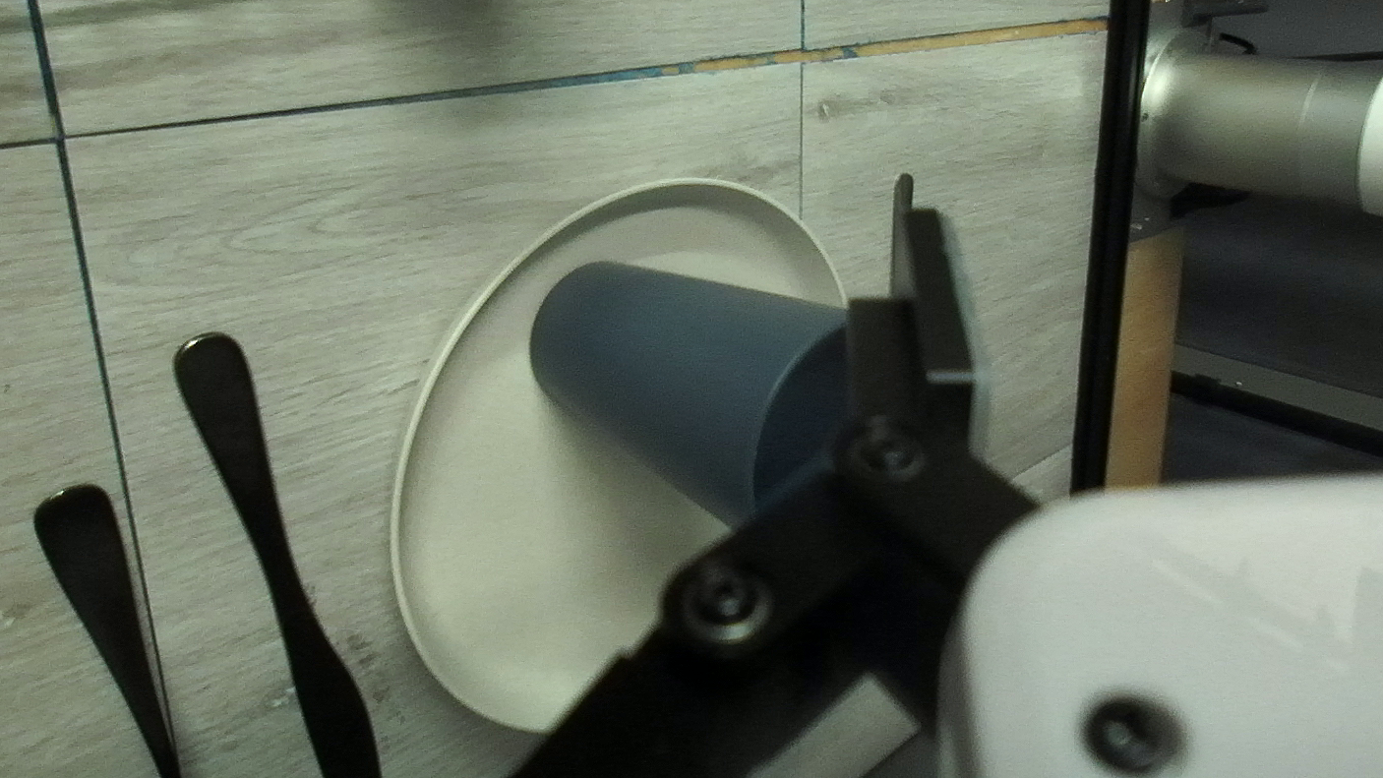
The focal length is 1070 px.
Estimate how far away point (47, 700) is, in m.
0.337
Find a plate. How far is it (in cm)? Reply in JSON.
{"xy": [543, 536], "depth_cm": 45.9}
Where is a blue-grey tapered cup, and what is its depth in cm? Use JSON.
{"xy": [700, 363], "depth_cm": 35.6}
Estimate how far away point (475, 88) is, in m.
0.399
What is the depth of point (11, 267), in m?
0.307
